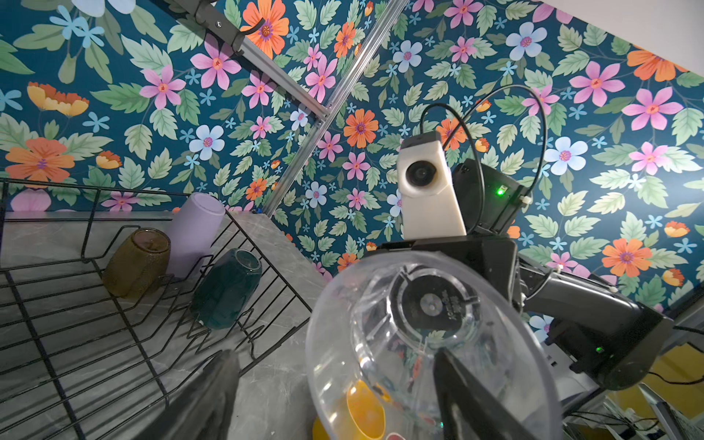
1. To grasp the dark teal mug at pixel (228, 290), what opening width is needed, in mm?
76mm.
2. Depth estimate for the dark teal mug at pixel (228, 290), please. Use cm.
38.9cm.
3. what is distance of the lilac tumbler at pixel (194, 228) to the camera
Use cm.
41.2cm.
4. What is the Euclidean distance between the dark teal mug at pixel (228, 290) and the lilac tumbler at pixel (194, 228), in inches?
4.5in.
